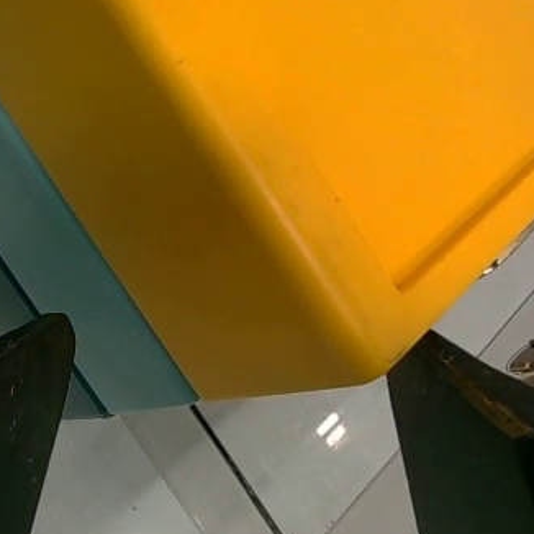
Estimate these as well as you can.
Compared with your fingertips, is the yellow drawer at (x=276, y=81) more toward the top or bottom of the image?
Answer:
top
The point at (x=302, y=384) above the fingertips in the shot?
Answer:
no
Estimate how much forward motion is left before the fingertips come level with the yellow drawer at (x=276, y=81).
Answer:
1.9cm
